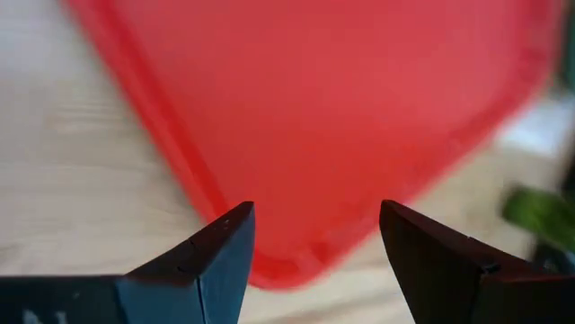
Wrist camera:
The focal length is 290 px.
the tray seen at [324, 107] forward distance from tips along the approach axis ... 14 cm
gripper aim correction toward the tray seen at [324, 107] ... right 2 cm and up 2 cm
